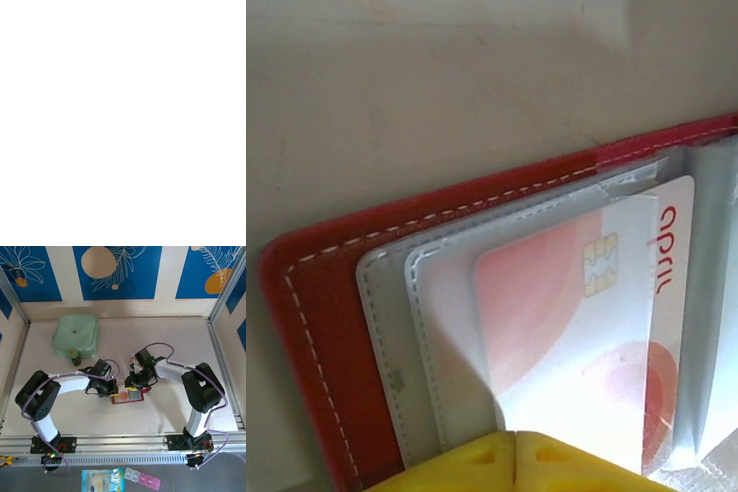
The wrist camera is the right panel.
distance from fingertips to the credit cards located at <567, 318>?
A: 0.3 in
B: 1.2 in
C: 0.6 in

B

